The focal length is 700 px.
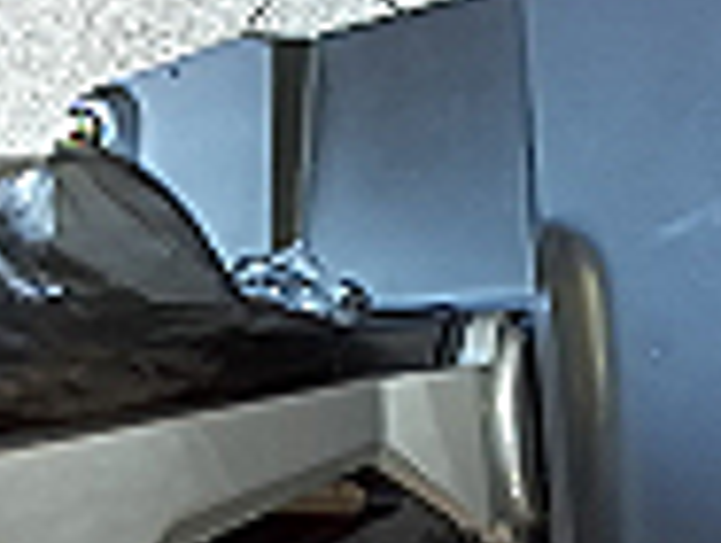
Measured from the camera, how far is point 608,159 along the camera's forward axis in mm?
411

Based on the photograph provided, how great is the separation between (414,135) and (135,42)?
22.87 inches

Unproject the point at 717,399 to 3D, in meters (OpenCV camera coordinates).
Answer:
(0.190, 0.068, 0.358)

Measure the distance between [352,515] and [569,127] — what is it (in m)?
0.272

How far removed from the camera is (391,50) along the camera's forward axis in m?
0.555

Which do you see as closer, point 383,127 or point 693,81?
point 693,81

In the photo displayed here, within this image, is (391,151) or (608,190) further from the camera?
(391,151)

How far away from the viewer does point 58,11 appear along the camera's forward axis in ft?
3.321

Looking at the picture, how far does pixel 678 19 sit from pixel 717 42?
0.091ft

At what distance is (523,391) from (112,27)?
83.9cm

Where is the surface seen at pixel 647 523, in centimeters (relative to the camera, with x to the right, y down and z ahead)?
(15.2, 13.4, 35.6)

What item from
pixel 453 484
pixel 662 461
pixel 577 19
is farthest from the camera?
pixel 577 19

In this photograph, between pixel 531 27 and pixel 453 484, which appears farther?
pixel 531 27

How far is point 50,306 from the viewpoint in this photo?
18.2 centimetres

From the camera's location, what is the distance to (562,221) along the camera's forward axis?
0.413 metres

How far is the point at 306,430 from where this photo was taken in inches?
8.58

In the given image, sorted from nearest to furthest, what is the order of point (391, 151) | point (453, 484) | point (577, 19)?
point (453, 484) → point (577, 19) → point (391, 151)

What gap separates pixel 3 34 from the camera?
3.497 ft

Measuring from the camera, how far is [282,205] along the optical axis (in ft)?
1.744

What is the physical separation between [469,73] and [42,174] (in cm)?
38.5

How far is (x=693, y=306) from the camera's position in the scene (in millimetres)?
374

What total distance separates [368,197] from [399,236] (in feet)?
0.141

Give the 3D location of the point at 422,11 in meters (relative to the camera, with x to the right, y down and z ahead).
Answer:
(0.049, -0.202, 0.548)
